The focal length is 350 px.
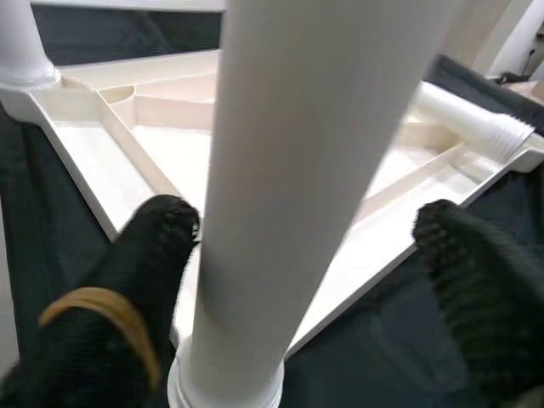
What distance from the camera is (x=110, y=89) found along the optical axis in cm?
30.3

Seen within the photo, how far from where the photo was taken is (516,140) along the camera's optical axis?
33.9 cm

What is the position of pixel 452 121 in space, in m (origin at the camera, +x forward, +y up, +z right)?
(0.368, 0.079, 0.193)

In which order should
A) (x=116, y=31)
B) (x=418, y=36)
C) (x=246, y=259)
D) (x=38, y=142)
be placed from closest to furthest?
(x=418, y=36) → (x=246, y=259) → (x=38, y=142) → (x=116, y=31)

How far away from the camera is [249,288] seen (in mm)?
81

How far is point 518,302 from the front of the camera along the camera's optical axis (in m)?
0.064

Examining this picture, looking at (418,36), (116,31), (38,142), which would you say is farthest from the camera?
(116,31)

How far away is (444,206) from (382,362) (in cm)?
14.6

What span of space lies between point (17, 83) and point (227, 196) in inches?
11.93

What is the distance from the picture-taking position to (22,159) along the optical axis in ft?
0.868

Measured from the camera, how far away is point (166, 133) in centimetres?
30.1

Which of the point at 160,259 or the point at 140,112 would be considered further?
the point at 140,112

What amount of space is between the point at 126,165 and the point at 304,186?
0.225 metres

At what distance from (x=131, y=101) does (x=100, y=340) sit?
279 millimetres

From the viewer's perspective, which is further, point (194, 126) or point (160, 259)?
point (194, 126)

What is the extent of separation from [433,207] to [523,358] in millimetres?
39

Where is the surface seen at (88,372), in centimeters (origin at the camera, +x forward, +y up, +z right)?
(5.4, -2.8, -2.9)

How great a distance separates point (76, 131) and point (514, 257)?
0.999 ft

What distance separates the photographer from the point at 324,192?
6.4cm

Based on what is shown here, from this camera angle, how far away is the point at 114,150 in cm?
26.6

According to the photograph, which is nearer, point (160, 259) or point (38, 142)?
point (160, 259)

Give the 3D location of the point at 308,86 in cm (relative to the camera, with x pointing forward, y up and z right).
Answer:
(5.4, 1.7, 0.6)

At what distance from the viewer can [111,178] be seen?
0.791 ft
